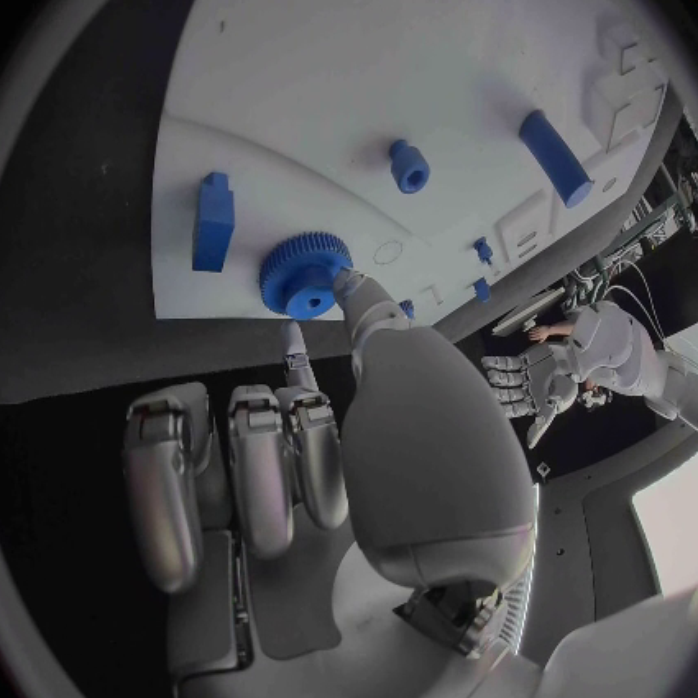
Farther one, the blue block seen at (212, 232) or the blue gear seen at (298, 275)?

The blue gear is more distant.

